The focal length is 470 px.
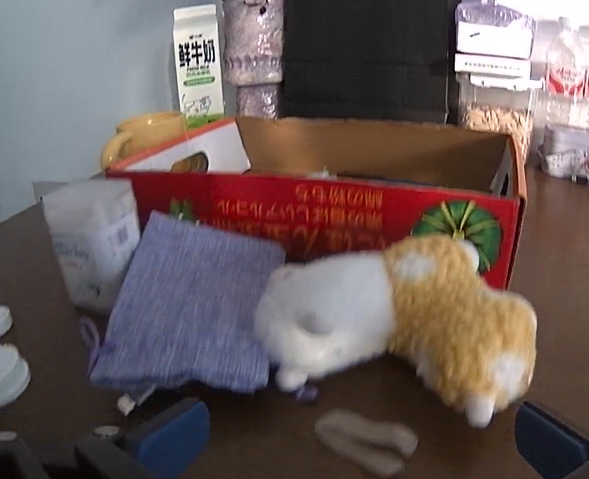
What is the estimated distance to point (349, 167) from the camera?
1.751 feet

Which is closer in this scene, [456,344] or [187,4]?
[456,344]

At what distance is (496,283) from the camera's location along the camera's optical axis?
0.287 metres

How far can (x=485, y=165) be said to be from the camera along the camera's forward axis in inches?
18.47

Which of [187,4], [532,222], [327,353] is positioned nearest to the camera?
[327,353]

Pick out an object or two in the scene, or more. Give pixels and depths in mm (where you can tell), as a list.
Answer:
- plush toy (401, 317): 210 mm
- open red box (515, 190)

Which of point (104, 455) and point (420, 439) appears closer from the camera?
point (104, 455)

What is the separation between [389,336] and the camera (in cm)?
21.2

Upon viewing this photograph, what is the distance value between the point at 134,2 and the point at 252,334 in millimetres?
973

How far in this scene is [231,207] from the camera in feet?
1.119

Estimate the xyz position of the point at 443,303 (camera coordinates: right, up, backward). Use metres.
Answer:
(0.065, -0.028, -0.200)

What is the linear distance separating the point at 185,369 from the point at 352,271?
9.2 centimetres

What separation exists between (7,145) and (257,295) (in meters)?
1.483

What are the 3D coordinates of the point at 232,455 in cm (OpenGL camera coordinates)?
(-3.0, -9.4, -19.2)

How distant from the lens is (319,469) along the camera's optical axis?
0.595ft

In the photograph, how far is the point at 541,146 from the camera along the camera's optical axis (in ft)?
1.894

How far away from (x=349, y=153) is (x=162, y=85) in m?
0.622

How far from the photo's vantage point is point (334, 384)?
230 mm
